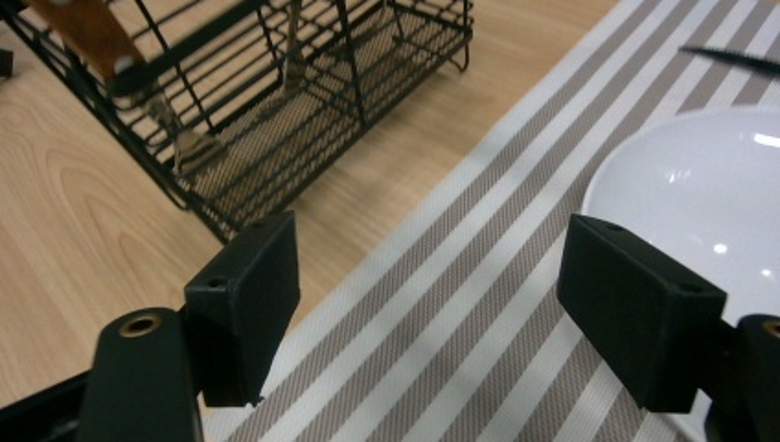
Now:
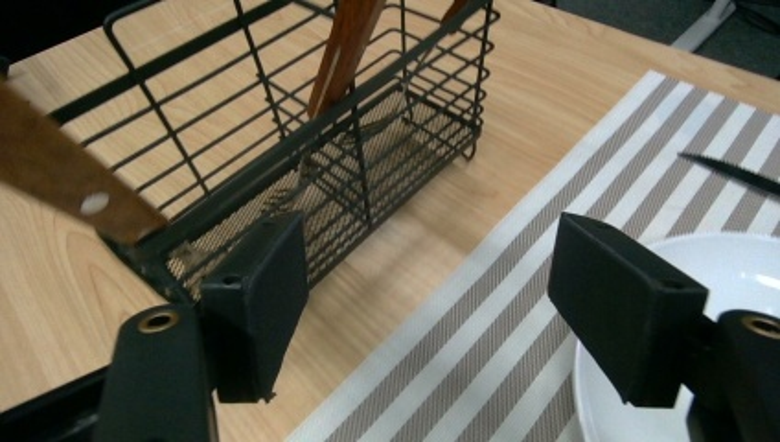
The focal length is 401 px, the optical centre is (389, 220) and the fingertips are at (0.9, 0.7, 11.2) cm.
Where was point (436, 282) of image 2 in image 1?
[435, 182]
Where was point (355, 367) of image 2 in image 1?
[357, 263]
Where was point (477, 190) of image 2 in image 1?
[471, 97]
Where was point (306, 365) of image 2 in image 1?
[308, 266]
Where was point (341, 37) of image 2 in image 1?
out of view
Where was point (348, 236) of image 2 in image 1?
[341, 142]
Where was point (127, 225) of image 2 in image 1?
[100, 42]
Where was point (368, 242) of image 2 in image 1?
[361, 150]
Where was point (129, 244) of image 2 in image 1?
[106, 74]
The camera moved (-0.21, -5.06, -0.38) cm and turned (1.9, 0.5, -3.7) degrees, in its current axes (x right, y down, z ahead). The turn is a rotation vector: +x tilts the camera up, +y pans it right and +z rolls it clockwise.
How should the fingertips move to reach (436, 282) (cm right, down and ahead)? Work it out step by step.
Same point in image 1: (435, 182)
Lens distortion: small
Without the rotation = (435, 182) rotated by (-1.9, -0.5, 3.7) degrees = (433, 198)
Shift in y = 198 - 282 = -84 px
Pixels from centre = 198 - 220 = -22 px
Depth = (focal length * move down - pixels from centre * move ahead) / shift = (401 * (-5.06) - (-22) * (-0.38)) / (-84) = (-2029.06 - 8.36) / (-84) = -2037.42 / (-84) = 24.3 cm
Right of the camera = (x - centre x) * depth / focal length = (436 - 389) * 24.3 / 401 = 2.8 cm
Down from the camera = (y - centre y) * depth / focal length = (282 - 220) * 24.3 / 401 = 3.8 cm
Offset = (right, down, depth) - fingertips = (2.8, 3.8, 24.3) - (0.9, 0.7, 11.2) = (1.9, 3.1, 13.1) cm
Would closing now pinch that exact spot? no
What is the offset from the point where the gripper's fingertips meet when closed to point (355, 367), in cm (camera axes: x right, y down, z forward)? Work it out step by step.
Same point in image 1: (357, 263)
Lens distortion: small
Without the rotation = (357, 263) rotated by (-1.9, -0.5, 3.7) degrees = (350, 274)
Shift in y = 274 - 367 = -93 px
Pixels from centre = 274 - 220 = 54 px
Depth = (focal length * move down - pixels from centre * move ahead) / shift = (401 * (-5.06) - 54 * (-0.38)) / (-93) = (-2029.06 - (-20.52)) / (-93) = -2008.54 / (-93) = 21.6 cm
Right of the camera = (x - centre x) * depth / focal length = (355 - 389) * 21.6 / 401 = -1.8 cm
Down from the camera = (y - centre y) * depth / focal length = (367 - 220) * 21.6 / 401 = 7.9 cm
Offset = (right, down, depth) - fingertips = (-1.8, 7.9, 21.6) - (0.9, 0.7, 11.2) = (-2.7, 7.2, 10.4) cm
Would closing now pinch that exact spot? no
